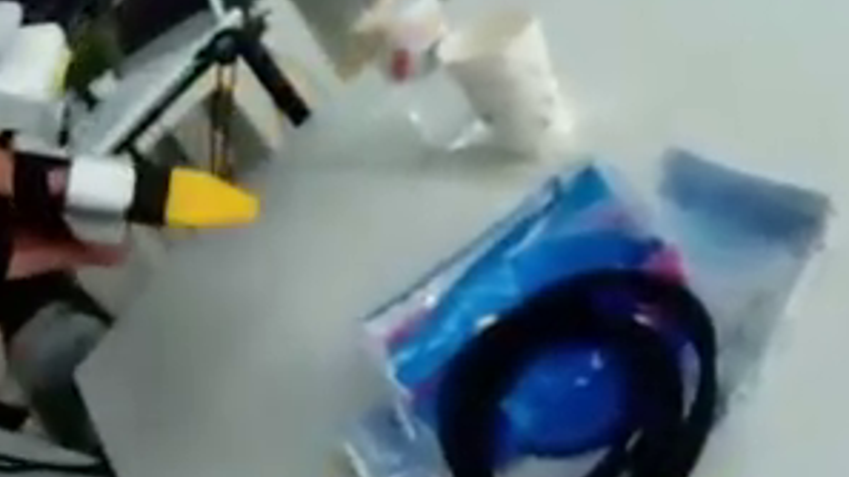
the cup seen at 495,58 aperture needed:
53mm.
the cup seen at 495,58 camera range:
334mm.
